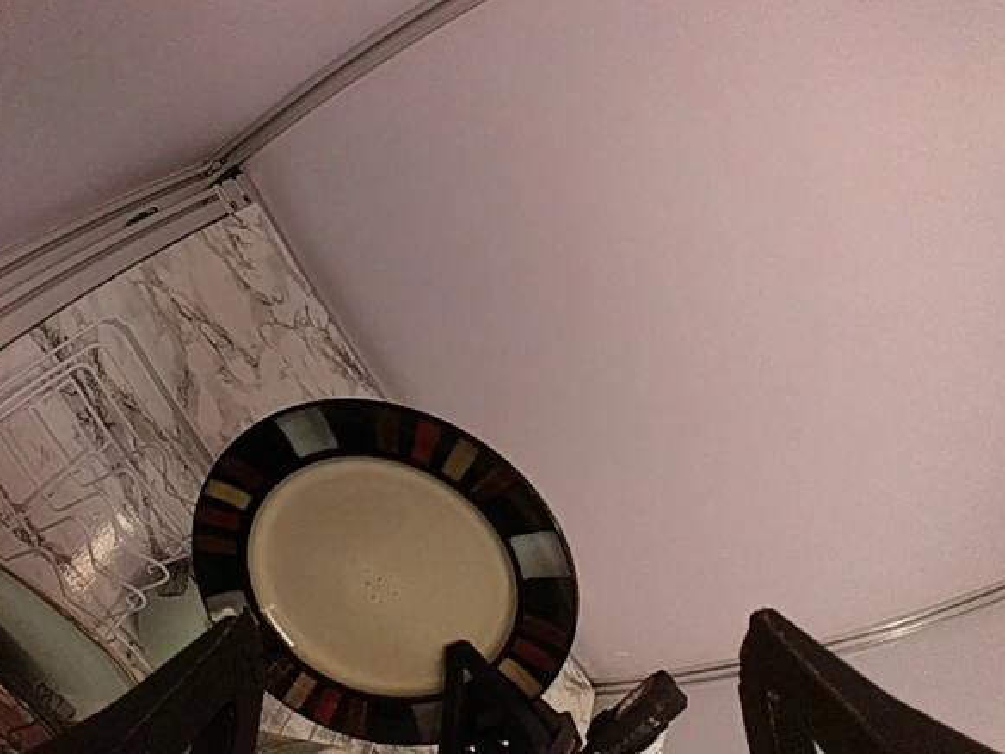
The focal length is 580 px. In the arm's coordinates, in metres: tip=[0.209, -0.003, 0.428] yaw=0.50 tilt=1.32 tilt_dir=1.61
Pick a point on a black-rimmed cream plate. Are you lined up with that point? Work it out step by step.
Black-rimmed cream plate: at (377, 537)
Where the gripper would land if it went straight down: (34, 625)
Offset right in the picture ≈ 0.137 m
Offset up in the picture ≈ 0.084 m
Picture right, in the arm's axes = (cos(yaw), sin(yaw)) = (cos(0.50), sin(0.50)) = (0.878, 0.479)
Picture up, in the arm's axes = (-sin(yaw), cos(yaw)) = (-0.479, 0.878)
Move = offset right × picture right + offset up × picture up = 0.137 × (0.878, 0.479) + 0.084 × (-0.479, 0.878) = (0.080, 0.139) m
Goal = tip + move = (0.209, -0.003) + (0.080, 0.139) = (0.289, 0.136) m
Distance to move = √(0.080² + 0.139²) = 0.160 m
Lined up (within 0.02 m)? 0.160 ≥ 0.02, so no
